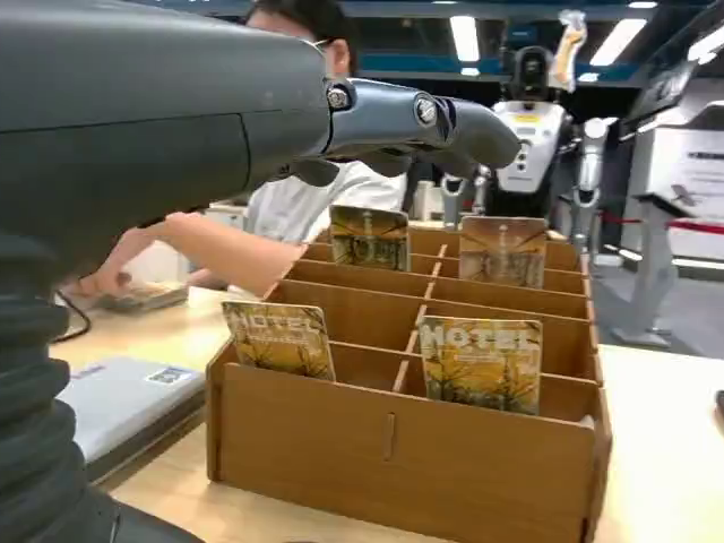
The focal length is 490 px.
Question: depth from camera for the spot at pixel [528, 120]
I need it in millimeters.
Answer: 1707

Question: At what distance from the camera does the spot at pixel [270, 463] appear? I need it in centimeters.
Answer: 25.8

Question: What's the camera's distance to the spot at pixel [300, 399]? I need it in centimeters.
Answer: 24.7

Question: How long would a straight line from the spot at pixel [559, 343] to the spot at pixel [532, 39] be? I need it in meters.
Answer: 3.105

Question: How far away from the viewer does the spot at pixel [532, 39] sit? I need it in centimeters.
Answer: 285.7

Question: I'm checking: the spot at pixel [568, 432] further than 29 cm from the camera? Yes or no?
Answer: No

